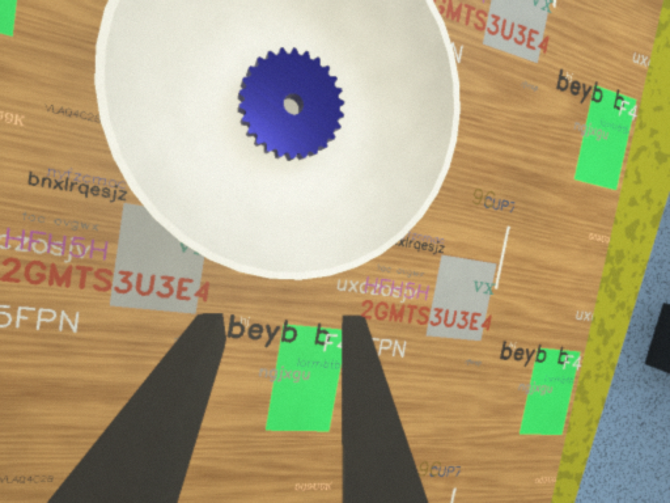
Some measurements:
I'd like to know the distance between the bowl located at <249, 190> and the gear located at <299, 88>. I need it in inches.

about 2.1 inches

Tell me how far it is between the point at <242, 449> and the point at <367, 214>. I need it in inches.

about 5.5 inches

So how far away from us is the point at <367, 214> in this picture? I need it in inches.

about 8.1 inches

Depth ordering question: the point at <643, 345> in front of the point at <242, 449> relative to the camera?

no

Tell me the distance from the viewpoint to the point at <38, 410>. I need it in inches.

about 7.6 inches

I'd like the distance from the camera to the gear located at <299, 88>. I need it in inches.

about 7.6 inches

